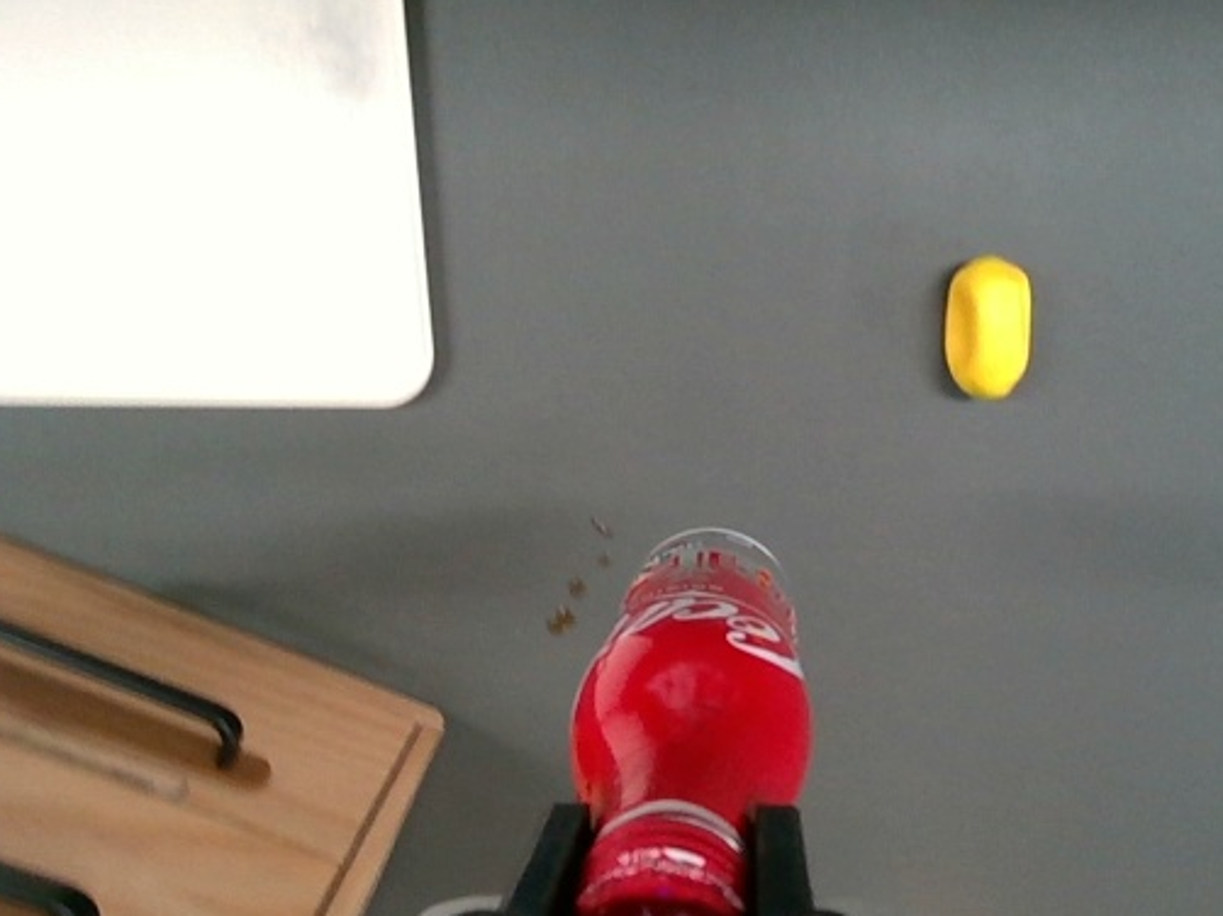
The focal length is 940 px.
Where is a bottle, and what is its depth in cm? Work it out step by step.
Position in the image: (693, 700)
Opposite edges: (577, 786), (796, 791)
Size in the image = sqrt((796 - 577)^2 + (791 - 786)^2) = 219 px
Physical size ≈ 4.0 cm
Depth = focal length * physical size / size in the image = 940 * 4.0 / 219 = 17.2 cm
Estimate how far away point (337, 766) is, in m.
0.554
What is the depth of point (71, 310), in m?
0.546
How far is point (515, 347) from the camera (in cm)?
56.7
